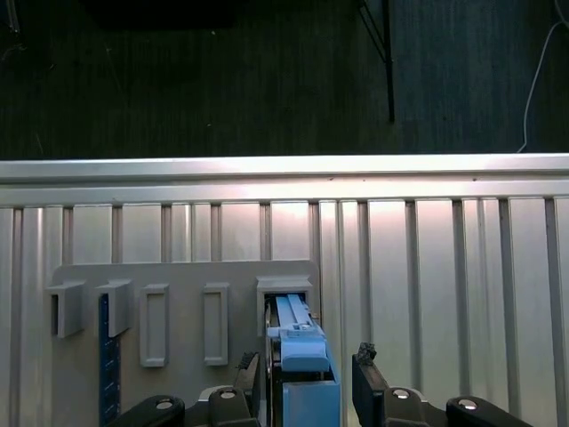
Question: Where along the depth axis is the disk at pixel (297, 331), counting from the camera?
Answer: The camera is 14.9 cm from the disk at pixel (297, 331).

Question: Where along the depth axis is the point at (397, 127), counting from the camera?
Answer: The camera is 114.1 cm from the point at (397, 127).

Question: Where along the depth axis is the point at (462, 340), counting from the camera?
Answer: The camera is 28.2 cm from the point at (462, 340).

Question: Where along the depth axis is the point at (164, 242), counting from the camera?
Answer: The camera is 28.0 cm from the point at (164, 242).

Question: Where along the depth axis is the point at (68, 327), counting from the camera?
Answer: The camera is 24.9 cm from the point at (68, 327).

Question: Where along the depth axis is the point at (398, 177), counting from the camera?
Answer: The camera is 29.0 cm from the point at (398, 177).

